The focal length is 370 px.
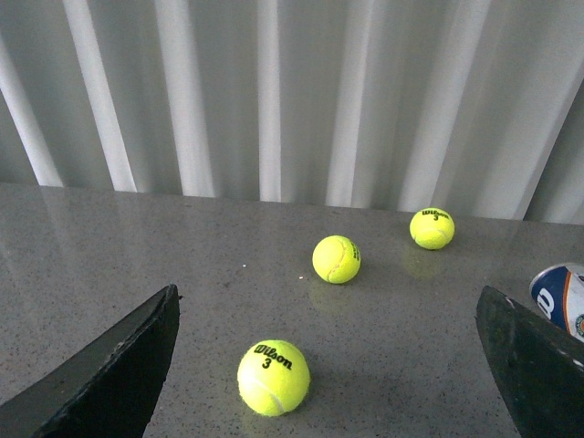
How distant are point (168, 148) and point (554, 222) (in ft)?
2.549

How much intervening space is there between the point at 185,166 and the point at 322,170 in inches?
10.36

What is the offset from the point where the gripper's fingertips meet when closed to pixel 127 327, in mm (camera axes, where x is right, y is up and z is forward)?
(-45, -1, -23)

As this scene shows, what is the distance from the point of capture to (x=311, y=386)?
378 millimetres

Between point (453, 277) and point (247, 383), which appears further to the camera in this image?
point (453, 277)

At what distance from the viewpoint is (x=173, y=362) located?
15.48 inches

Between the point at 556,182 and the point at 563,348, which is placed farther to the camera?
the point at 556,182

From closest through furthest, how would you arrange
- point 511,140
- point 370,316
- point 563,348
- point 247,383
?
1. point 563,348
2. point 247,383
3. point 370,316
4. point 511,140

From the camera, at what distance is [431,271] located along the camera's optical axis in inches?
22.06

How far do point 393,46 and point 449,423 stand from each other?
0.513 meters

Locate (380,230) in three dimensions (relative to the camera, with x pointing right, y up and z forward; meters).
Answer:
(0.161, -0.011, 0.657)

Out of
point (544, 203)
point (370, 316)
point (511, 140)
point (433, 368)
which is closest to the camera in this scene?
point (433, 368)

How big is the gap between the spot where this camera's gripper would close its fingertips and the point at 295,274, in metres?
0.436

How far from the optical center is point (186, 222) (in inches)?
25.42

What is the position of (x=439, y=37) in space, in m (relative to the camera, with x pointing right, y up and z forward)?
(0.226, 0.286, 0.554)

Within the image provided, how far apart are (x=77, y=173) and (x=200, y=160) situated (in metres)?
0.282

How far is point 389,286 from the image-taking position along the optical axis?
1.719 feet

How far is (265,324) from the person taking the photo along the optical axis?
1.471 ft

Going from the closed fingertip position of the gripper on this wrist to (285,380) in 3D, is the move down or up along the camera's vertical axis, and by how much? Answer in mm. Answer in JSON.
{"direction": "down", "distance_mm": 118}

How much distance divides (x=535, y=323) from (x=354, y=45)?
0.561m

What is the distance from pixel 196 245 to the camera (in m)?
0.583

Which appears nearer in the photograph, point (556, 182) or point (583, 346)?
point (583, 346)

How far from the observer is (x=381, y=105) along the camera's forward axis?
609 mm

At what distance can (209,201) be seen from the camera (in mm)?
714

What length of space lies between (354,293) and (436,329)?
11.4cm

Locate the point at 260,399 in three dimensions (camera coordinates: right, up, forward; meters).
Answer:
(-0.028, -0.155, 0.322)

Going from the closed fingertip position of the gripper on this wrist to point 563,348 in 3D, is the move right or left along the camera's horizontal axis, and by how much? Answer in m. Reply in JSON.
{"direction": "right", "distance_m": 0.047}
